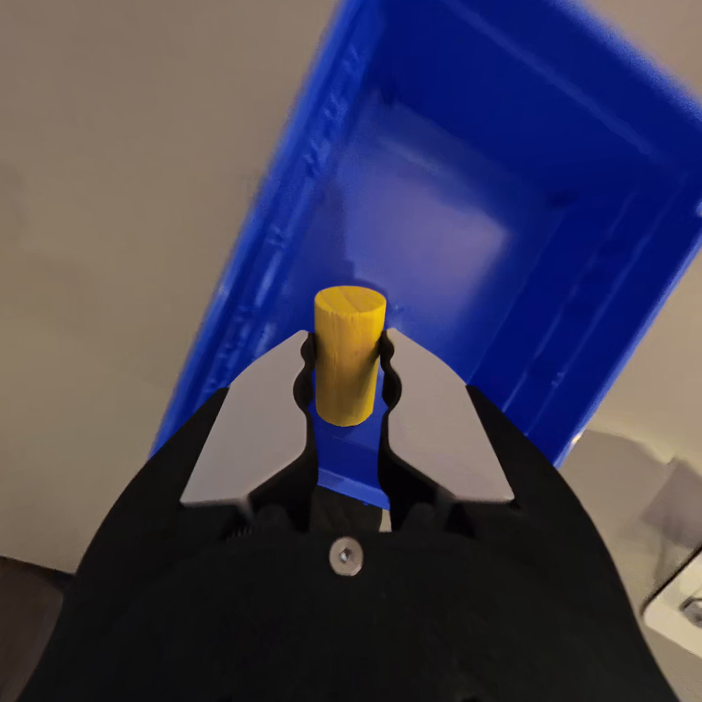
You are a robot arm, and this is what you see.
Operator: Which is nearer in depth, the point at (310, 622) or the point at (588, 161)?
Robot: point at (310, 622)
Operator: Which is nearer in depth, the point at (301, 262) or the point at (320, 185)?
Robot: point at (320, 185)
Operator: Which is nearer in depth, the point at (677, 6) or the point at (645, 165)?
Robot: point at (645, 165)
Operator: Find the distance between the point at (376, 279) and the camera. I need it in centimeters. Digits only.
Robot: 24.1
